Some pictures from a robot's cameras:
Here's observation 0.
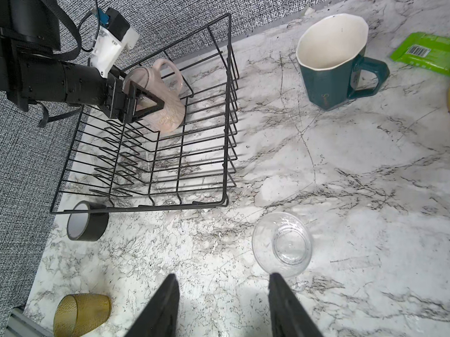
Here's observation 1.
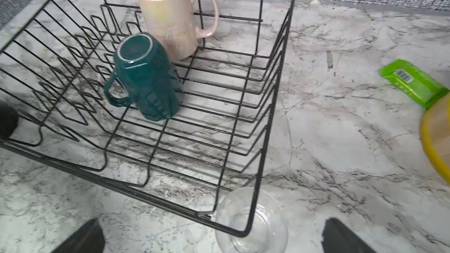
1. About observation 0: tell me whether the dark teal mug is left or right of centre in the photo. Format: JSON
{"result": "right"}
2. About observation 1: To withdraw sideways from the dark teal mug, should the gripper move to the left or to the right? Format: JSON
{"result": "right"}
